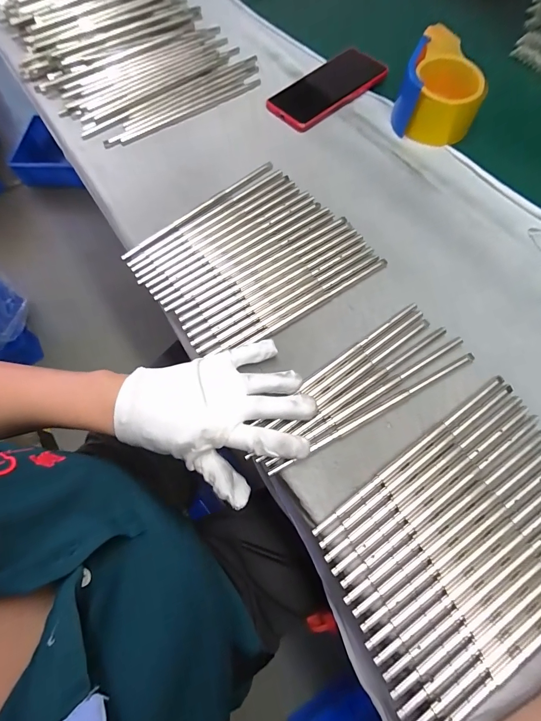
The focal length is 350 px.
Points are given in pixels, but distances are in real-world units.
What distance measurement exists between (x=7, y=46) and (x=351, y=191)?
629mm

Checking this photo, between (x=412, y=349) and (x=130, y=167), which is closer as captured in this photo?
(x=412, y=349)

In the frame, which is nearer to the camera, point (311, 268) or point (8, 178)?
point (311, 268)

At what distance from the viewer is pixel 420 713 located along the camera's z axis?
9.11 inches

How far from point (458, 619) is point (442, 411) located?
15.3cm

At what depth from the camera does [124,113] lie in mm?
473

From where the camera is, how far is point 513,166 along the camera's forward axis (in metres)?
0.545

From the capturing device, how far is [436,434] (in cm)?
29.8

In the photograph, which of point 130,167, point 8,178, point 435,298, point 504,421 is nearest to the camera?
point 504,421

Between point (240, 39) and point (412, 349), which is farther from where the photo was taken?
point (240, 39)

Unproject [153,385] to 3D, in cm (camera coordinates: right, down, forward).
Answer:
(-9.8, 2.1, 29.5)

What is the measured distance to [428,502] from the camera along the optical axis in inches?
10.95

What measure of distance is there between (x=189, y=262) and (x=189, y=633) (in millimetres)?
327

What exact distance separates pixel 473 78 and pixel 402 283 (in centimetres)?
25.9

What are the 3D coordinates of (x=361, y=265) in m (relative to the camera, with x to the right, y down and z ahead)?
(0.097, -0.100, 0.371)

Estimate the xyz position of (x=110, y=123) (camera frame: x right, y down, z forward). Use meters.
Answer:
(-0.215, -0.319, 0.473)

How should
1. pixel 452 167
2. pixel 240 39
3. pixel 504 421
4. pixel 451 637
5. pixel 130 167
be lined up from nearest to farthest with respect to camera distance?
pixel 451 637 → pixel 504 421 → pixel 452 167 → pixel 130 167 → pixel 240 39

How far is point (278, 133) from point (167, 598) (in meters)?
0.511

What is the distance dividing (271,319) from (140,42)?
0.508 metres

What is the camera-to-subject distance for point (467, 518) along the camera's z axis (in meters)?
0.272

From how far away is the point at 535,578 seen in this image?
10.00 inches

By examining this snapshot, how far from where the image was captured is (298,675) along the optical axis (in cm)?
86.7

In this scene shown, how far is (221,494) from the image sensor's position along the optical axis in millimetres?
287
